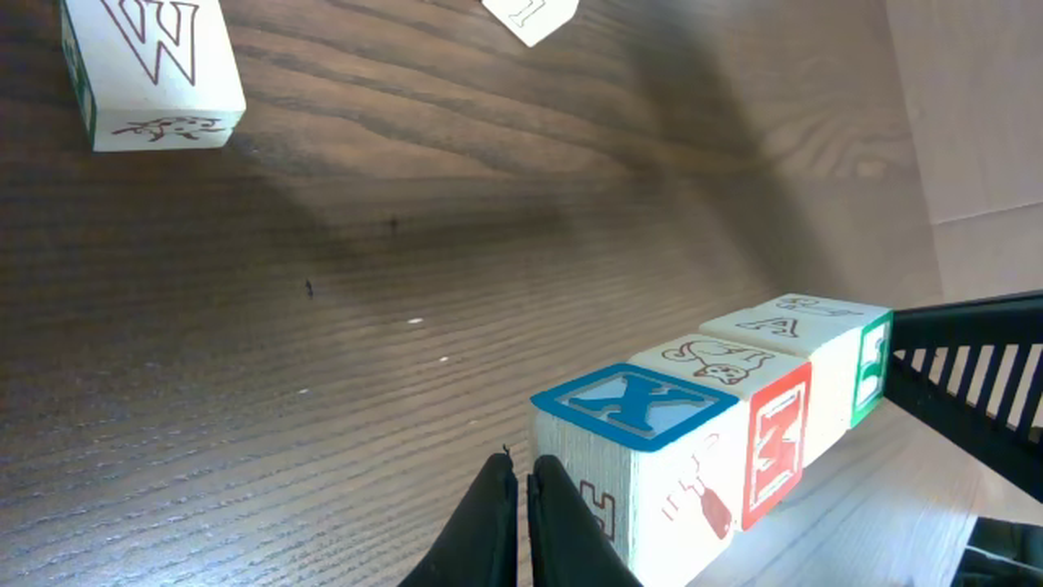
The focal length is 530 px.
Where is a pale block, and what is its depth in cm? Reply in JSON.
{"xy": [642, 431], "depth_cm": 8.8}
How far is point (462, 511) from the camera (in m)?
0.072
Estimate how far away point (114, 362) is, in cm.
13.2
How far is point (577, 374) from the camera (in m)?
0.239
